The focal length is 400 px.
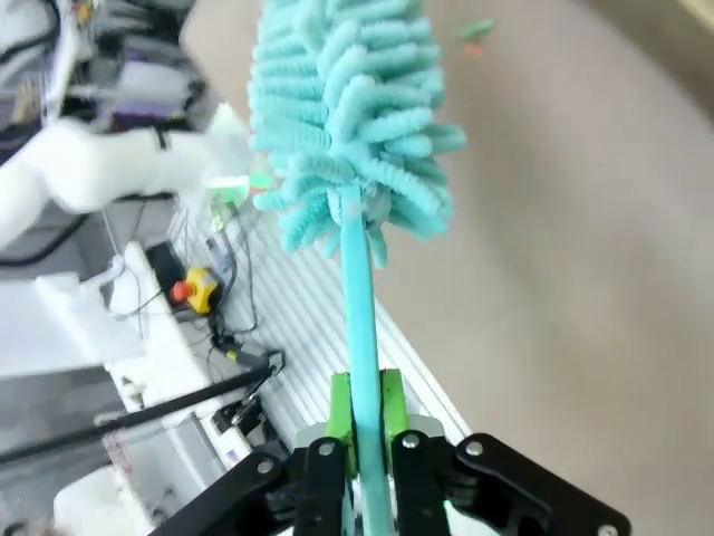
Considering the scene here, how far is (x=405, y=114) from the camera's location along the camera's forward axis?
0.427 feet

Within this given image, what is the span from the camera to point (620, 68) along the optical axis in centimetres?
27.4

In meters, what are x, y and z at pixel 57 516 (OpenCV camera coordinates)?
(-1.164, 0.933, 1.037)

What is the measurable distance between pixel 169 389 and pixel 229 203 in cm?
50.0

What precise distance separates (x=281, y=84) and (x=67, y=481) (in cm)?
276.3

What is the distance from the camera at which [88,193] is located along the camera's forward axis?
1.628ft

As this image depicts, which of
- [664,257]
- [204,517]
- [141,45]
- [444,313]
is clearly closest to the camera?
[204,517]

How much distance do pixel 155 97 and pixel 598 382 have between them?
94.37 inches

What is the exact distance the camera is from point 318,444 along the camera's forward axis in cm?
10.3

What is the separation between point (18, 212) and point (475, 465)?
2.171ft

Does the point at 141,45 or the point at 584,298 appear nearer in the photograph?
the point at 584,298

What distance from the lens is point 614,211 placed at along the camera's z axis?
0.30 meters

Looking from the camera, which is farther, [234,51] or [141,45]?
[141,45]

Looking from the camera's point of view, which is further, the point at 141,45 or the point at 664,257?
the point at 141,45

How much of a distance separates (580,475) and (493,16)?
0.48 metres

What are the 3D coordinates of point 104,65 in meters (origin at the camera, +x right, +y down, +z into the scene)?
(-1.404, -1.167, 1.704)

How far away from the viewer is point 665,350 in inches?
11.30

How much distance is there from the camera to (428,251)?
42.2cm

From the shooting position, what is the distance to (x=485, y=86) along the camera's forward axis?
0.35m

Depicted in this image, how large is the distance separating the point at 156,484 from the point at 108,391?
2267 millimetres

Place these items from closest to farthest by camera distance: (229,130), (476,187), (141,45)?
1. (476,187)
2. (229,130)
3. (141,45)

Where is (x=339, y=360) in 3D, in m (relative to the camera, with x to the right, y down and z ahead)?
(-0.032, 0.150, 0.708)

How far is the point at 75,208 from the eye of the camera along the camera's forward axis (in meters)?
0.50
